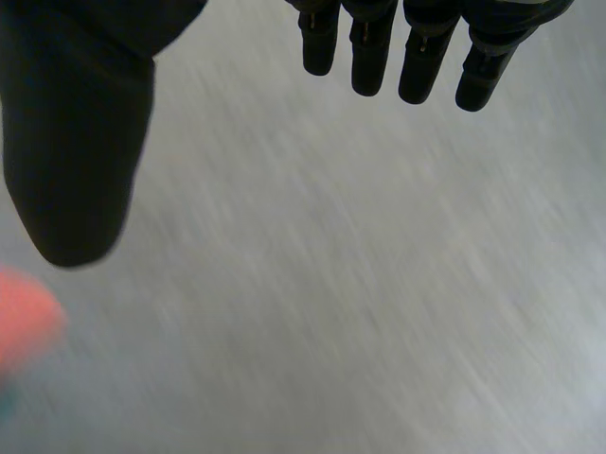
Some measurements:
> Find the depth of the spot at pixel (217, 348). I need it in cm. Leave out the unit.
69.9
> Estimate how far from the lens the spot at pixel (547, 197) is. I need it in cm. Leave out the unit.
90.3
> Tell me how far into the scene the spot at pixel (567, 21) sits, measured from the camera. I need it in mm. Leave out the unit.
780
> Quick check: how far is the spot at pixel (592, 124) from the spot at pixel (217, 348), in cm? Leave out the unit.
99.2
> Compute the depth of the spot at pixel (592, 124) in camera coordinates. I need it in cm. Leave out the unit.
88.2
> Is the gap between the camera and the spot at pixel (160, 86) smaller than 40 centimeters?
no
